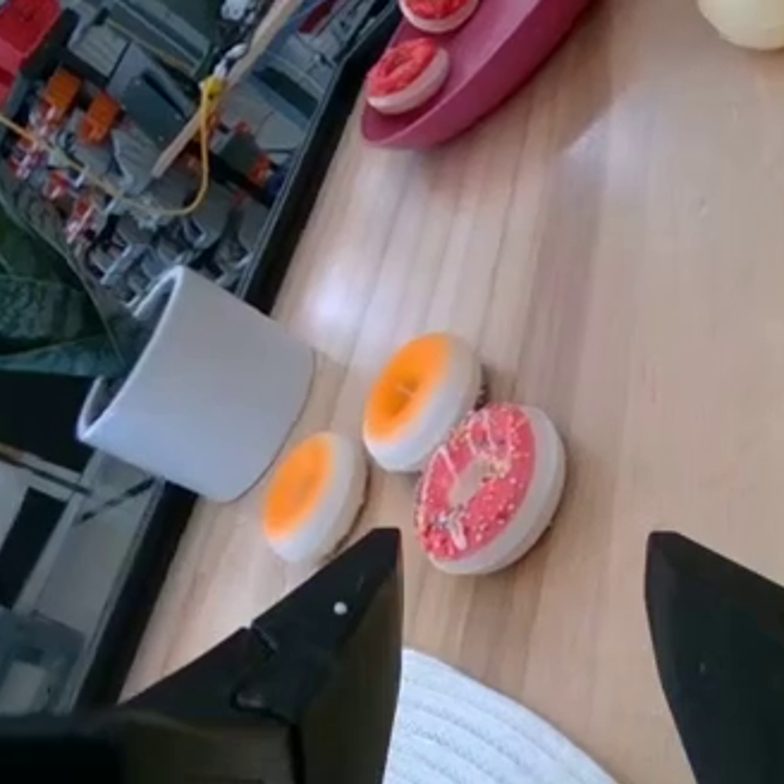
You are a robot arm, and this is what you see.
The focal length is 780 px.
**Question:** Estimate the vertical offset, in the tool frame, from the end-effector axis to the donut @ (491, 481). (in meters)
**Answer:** Go 0.02 m down.

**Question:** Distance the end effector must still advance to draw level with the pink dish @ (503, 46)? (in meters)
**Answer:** Something like 0.26 m.

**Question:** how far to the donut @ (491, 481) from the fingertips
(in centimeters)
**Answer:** Close to 9 cm.

